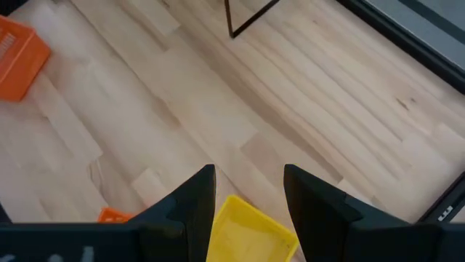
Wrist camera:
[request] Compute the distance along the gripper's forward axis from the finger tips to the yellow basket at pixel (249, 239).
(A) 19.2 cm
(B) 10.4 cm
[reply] A
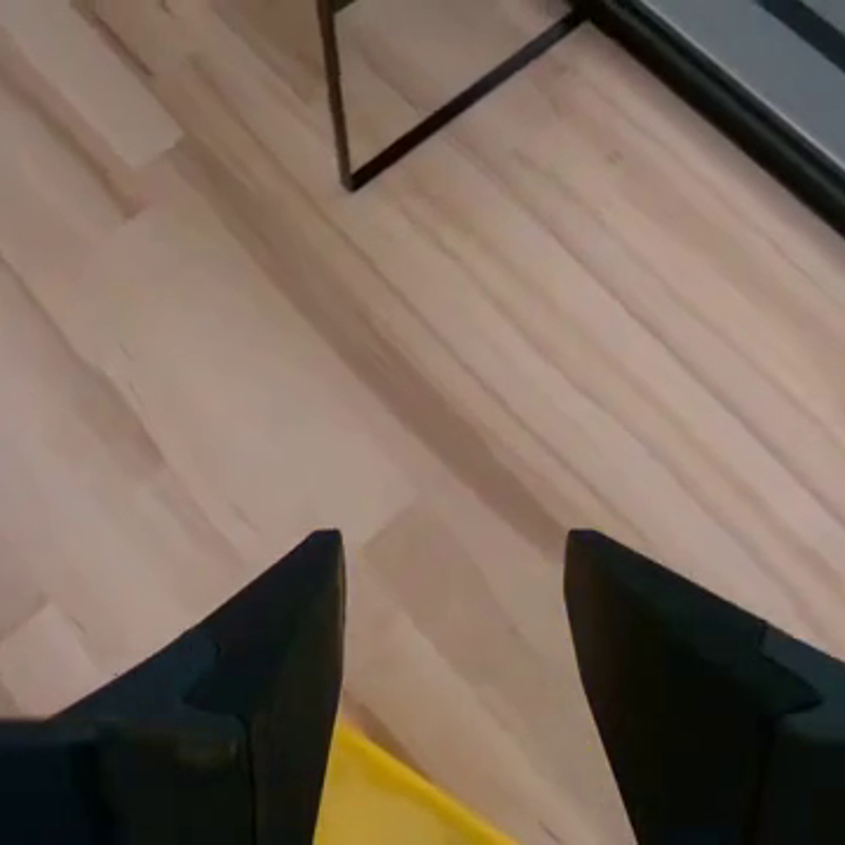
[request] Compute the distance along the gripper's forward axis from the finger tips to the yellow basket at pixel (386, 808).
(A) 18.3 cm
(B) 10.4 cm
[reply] A
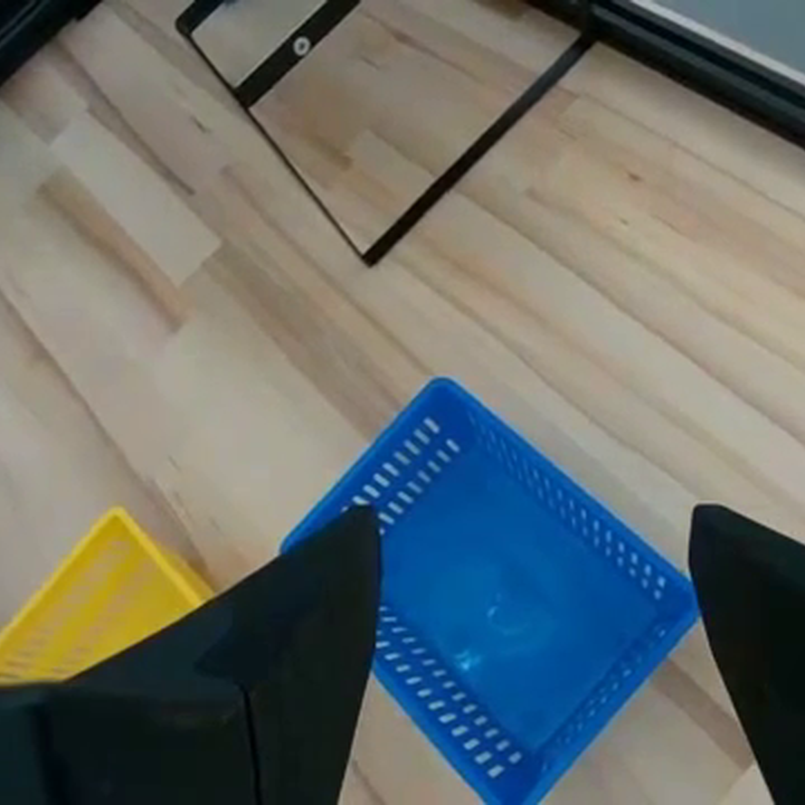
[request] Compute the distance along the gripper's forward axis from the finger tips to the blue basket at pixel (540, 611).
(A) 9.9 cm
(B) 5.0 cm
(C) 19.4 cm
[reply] C
